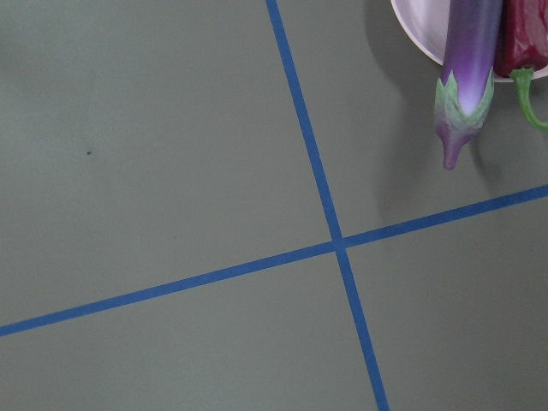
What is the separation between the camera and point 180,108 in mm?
393

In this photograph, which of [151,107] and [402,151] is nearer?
[402,151]

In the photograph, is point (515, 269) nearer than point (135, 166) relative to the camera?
Yes

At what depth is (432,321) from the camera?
36.3 centimetres

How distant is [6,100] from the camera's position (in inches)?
16.38

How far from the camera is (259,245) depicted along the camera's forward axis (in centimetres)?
38.2

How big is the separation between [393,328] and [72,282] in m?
0.320

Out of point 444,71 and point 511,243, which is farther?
point 511,243

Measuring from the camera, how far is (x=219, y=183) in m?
0.387

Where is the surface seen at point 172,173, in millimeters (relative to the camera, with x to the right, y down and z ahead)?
(-100, -33, 393)

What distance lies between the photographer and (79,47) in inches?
16.01

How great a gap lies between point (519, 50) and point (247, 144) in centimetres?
23.7

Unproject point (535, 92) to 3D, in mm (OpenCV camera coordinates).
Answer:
(234, -103, 353)

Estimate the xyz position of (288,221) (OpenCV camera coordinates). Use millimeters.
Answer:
(13, 13, 379)

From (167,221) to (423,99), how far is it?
26.9cm

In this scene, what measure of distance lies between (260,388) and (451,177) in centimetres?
26.7

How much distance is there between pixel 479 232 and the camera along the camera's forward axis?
35.8 centimetres

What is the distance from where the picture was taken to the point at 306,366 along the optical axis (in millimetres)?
377

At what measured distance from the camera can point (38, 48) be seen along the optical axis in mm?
412

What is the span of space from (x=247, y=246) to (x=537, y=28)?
0.990 feet

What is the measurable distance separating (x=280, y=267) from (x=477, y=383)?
0.676 feet
